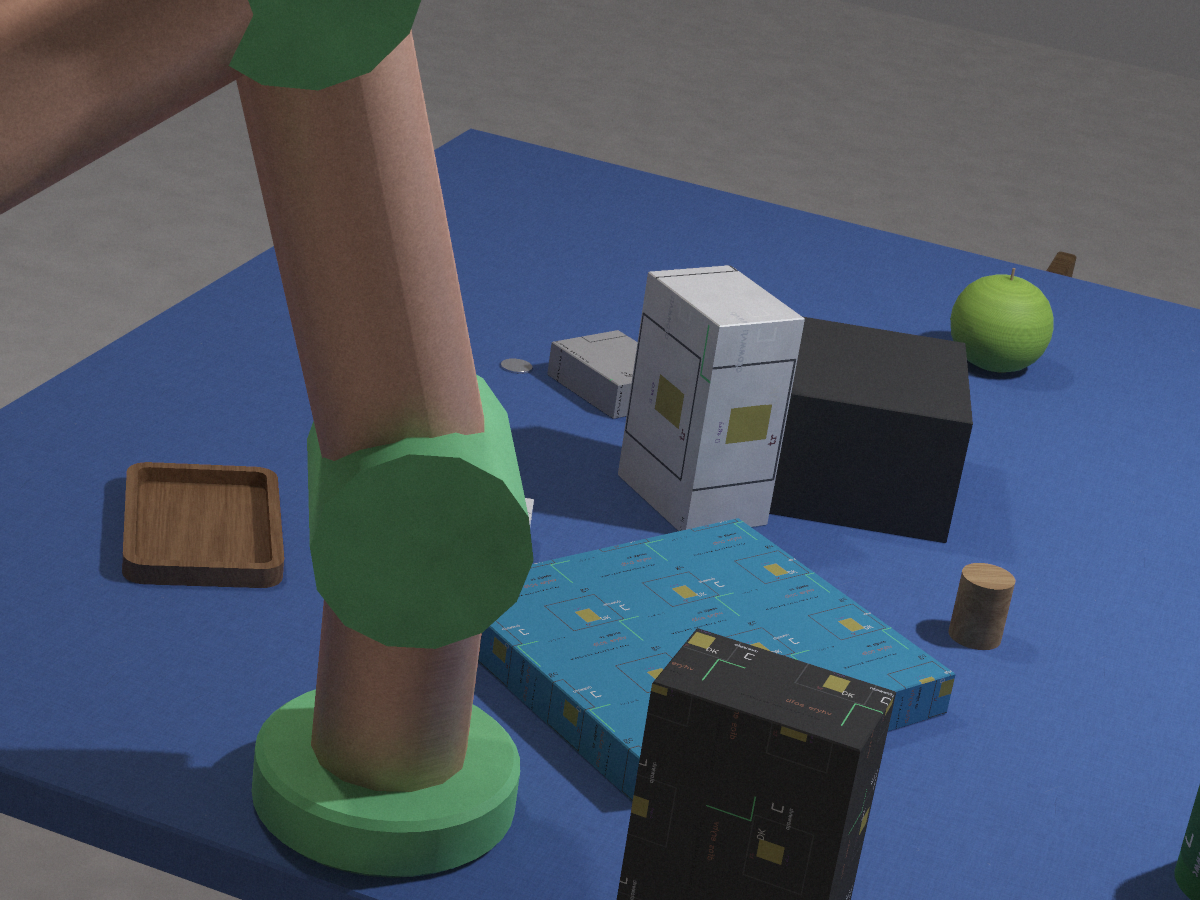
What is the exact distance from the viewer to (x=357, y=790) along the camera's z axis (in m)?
1.168

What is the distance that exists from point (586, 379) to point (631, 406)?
0.136 meters

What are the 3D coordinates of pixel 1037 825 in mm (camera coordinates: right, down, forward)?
(247, 212, 1284)

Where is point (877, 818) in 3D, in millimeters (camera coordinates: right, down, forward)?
(155, 206, 1269)

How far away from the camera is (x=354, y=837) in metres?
1.148

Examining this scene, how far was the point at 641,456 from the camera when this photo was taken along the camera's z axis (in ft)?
5.196

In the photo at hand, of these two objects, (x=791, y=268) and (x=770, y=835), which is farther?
(x=791, y=268)

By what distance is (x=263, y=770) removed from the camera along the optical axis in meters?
1.178

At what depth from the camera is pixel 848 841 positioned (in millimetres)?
1070

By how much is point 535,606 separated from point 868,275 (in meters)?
0.776

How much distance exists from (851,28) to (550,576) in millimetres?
4479

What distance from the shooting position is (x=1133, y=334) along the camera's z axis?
6.577 ft

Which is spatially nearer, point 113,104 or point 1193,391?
point 113,104

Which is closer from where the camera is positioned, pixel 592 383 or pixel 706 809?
pixel 706 809

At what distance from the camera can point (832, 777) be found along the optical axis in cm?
103.8

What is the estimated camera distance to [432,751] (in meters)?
1.169

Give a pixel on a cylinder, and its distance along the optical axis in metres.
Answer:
(981, 606), 1.444 metres

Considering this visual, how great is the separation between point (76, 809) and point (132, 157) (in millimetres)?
3109
